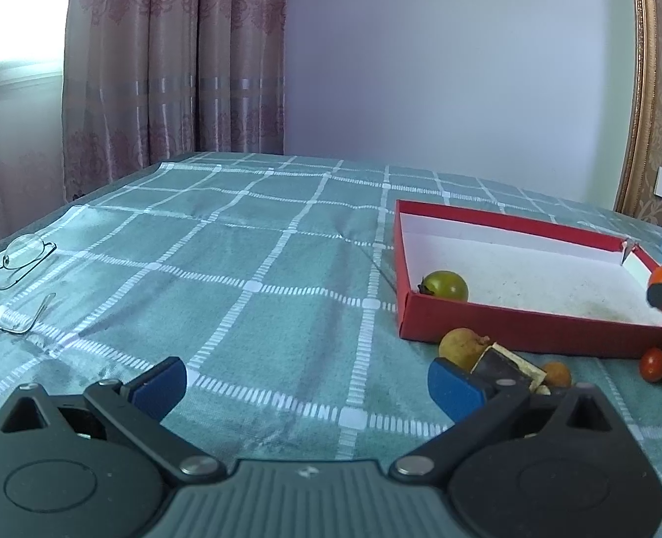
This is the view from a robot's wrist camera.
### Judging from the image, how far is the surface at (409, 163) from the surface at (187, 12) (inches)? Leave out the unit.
33.5

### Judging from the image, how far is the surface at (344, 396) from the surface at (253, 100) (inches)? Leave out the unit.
48.8

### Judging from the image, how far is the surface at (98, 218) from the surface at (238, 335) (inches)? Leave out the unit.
11.0

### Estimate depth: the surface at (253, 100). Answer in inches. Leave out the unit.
46.9

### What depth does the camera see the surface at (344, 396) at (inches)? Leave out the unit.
7.1

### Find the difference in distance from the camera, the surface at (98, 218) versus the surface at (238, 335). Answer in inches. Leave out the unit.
5.8

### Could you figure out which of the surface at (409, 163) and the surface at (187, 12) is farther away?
surface at (409, 163)

